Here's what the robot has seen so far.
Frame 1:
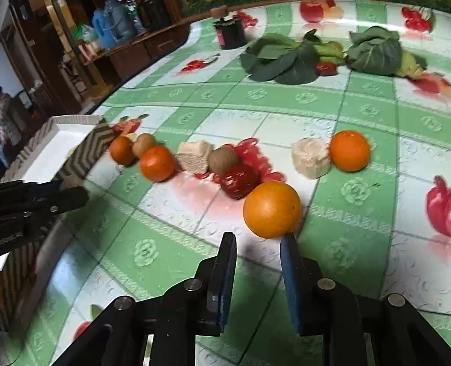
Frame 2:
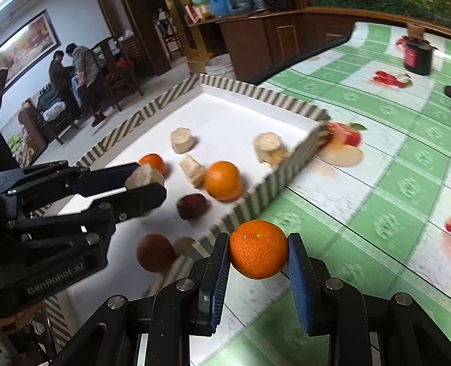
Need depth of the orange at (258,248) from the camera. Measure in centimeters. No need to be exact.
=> roughly 11 cm
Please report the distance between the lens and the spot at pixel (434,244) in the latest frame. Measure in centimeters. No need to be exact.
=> roughly 12 cm
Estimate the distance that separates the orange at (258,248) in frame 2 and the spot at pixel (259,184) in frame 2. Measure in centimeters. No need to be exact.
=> roughly 7 cm
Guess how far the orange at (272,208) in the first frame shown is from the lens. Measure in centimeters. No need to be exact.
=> roughly 12 cm
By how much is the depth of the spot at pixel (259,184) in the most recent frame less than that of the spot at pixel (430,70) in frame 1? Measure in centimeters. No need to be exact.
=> 4 cm
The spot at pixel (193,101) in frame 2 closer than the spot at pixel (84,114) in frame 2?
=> yes
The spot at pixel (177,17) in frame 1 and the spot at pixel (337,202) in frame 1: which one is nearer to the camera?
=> the spot at pixel (337,202) in frame 1
